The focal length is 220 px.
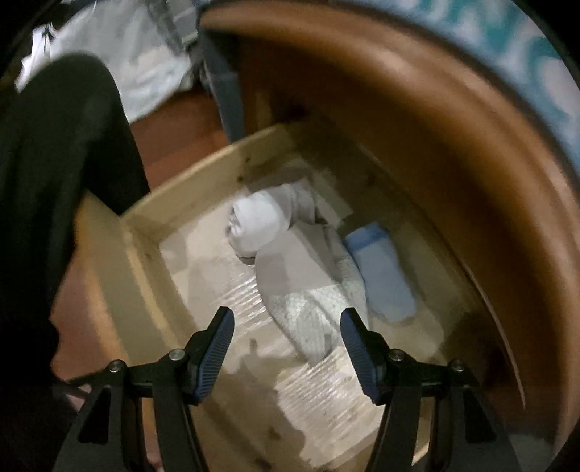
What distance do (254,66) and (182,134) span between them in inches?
26.74

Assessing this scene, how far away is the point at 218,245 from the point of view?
243 millimetres

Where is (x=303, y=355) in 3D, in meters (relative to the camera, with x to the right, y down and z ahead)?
(0.017, 0.105, 0.204)

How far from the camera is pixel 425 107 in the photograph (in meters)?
0.06

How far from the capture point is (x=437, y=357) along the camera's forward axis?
0.20 m

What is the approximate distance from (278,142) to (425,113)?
0.742 ft

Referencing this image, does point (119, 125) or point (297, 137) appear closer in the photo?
point (119, 125)

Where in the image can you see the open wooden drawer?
[109,251]

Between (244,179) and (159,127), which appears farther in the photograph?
(159,127)

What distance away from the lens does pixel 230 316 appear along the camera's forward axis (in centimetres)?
11.1

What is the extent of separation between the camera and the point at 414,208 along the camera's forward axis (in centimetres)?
25.9

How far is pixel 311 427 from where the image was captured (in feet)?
0.58

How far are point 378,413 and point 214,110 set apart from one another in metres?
1.01

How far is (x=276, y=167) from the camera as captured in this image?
280mm

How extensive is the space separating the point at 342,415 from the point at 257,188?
280mm

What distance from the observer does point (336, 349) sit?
20.7cm

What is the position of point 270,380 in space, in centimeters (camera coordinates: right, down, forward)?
(-1.6, 12.9, 19.4)

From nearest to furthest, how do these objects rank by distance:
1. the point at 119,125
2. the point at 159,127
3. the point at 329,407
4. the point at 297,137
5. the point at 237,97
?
the point at 119,125 < the point at 329,407 < the point at 237,97 < the point at 297,137 < the point at 159,127
